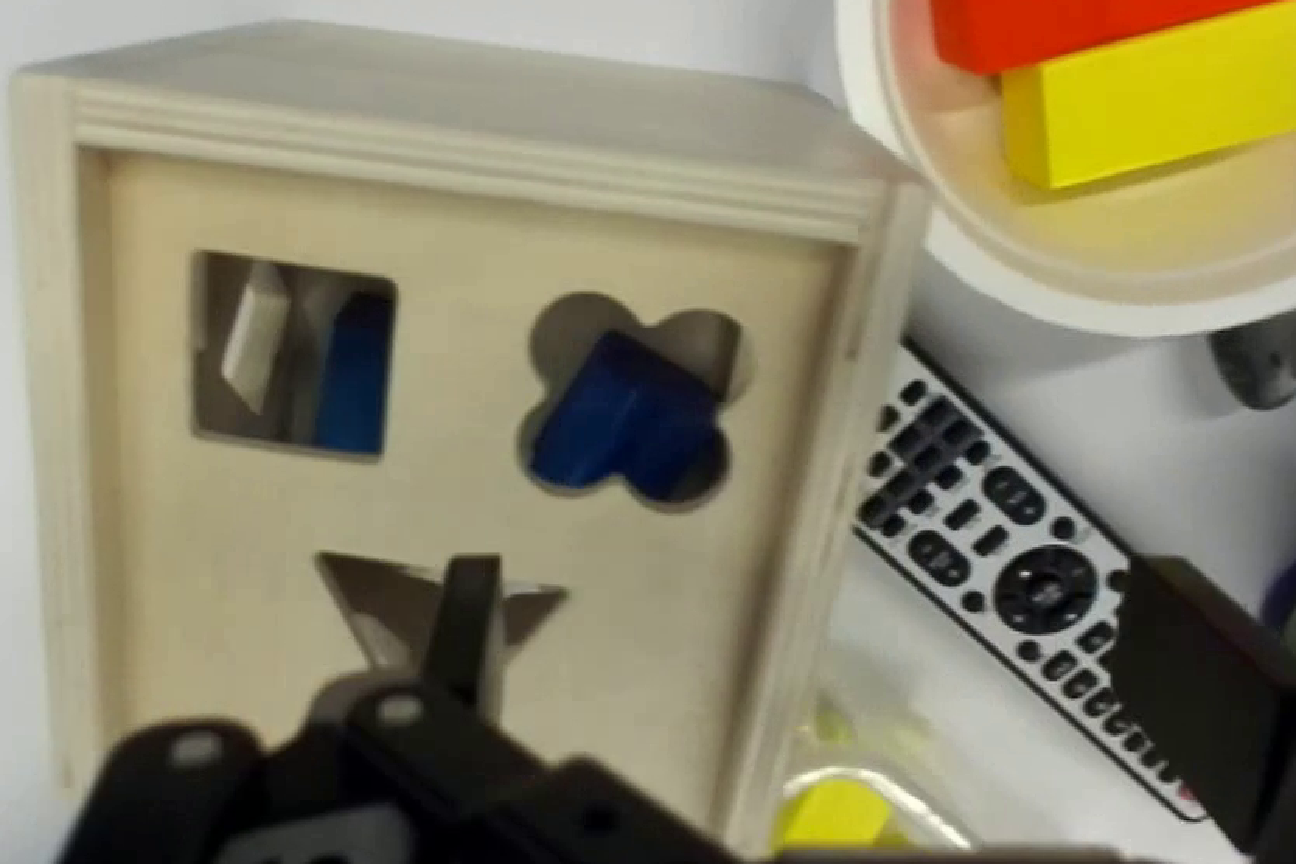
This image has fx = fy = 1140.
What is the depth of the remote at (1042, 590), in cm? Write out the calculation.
Actual size ≈ 4.9 cm
Endpoints: (987, 650), (1103, 526)
Size in the image = √((1103 - 987)² + (650 - 526)²) = 170 px
Depth = focal length × actual size / size in the image = 1140 × 4.9 / 170 = 32.9 cm
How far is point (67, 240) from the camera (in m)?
0.17
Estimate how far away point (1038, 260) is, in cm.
26.9
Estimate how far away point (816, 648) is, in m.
0.20
